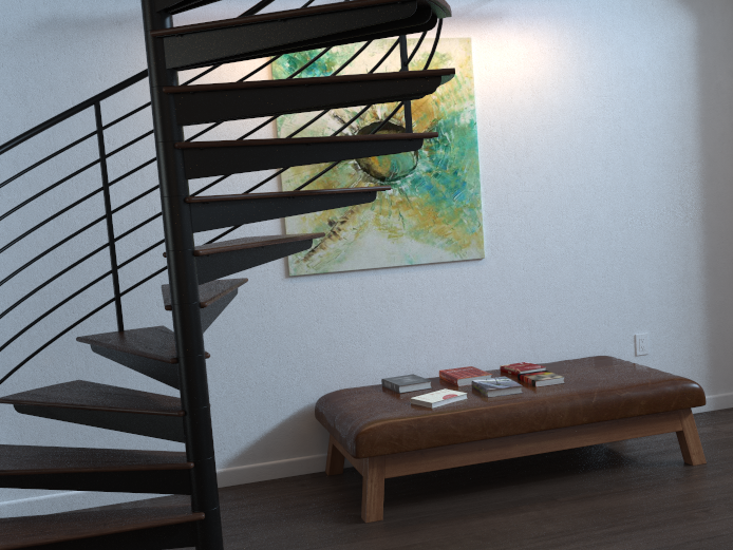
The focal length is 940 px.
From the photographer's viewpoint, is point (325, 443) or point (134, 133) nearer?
point (134, 133)

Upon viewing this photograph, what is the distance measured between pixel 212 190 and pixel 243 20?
1.83 meters

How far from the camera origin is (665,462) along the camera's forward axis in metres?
4.65

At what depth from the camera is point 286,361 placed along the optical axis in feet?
16.2

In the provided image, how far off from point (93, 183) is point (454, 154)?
1868mm

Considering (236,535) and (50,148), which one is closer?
(236,535)

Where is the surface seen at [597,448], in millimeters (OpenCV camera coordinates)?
(1257, 944, 5017)

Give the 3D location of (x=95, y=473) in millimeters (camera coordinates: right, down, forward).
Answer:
(-977, 719, 3433)

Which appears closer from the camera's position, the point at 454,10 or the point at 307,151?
the point at 307,151

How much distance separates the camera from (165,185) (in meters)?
3.27

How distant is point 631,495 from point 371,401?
131 centimetres

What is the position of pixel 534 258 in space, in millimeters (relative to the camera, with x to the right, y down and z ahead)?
(954, -96, 5261)

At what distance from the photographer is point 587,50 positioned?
5265 mm

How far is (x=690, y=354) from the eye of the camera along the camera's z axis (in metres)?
5.56

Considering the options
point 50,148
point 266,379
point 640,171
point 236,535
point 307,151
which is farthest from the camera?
point 640,171

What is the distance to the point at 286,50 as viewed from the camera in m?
3.23

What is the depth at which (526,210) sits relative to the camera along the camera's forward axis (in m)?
5.23

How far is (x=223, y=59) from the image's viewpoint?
321cm

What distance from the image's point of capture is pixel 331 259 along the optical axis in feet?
16.3

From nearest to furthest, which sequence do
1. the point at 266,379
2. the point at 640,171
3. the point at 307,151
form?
the point at 307,151
the point at 266,379
the point at 640,171

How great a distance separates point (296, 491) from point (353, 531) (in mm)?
705

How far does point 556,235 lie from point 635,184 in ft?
1.92

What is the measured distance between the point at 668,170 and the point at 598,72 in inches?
28.4
